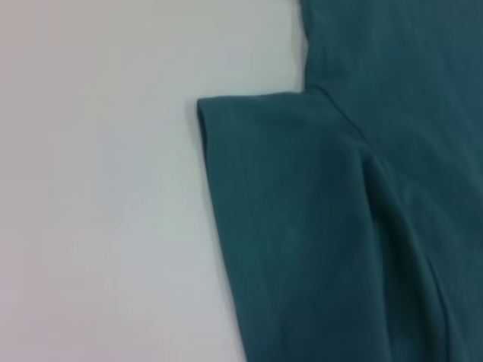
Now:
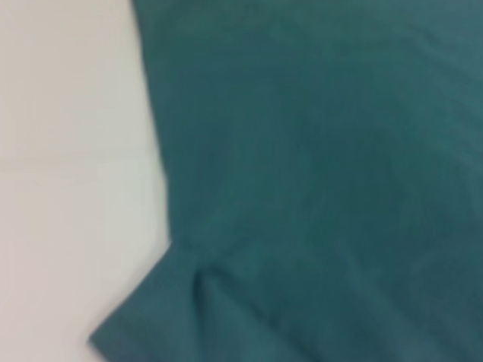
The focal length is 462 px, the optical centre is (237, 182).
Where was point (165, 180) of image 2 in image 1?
[298, 34]
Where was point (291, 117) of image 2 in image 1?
[424, 19]
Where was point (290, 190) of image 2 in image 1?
[420, 81]
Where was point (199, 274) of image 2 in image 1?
[328, 124]
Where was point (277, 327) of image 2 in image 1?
[399, 192]
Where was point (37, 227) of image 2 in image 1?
[174, 32]
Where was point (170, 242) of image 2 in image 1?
[300, 89]
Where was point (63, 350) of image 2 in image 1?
[194, 147]
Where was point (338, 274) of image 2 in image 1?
[461, 166]
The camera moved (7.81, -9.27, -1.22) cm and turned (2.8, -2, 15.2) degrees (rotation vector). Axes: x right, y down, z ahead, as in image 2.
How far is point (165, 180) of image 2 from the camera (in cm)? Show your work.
Match in image 1: (298, 34)
Lens distortion: small
With the camera's turn undone = (298, 34) rotated by (-2.8, 2, -15.2) degrees = (276, 45)
Shift in y = 45 - 180 = -135 px
Pixels from centre = 45 - 182 = -137 px
Depth = (focal length * move down - pixels from centre * move ahead) / shift = (462 * (-9.27) - (-137) * (-1.22)) / (-135) = (-4282.74 - 167.14) / (-135) = -4449.88 / (-135) = 33.0 cm
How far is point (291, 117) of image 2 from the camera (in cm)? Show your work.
Match in image 1: (424, 19)
Lens distortion: small
With the camera's turn undone = (424, 19) rotated by (-2.8, 2, -15.2) degrees = (393, -3)
Shift in y = -3 - 117 = -120 px
Pixels from centre = -3 - 182 = -185 px
Depth = (focal length * move down - pixels from centre * move ahead) / shift = (462 * (-9.27) - (-185) * (-1.22)) / (-120) = (-4282.74 - 225.7) / (-120) = -4508.44 / (-120) = 37.6 cm
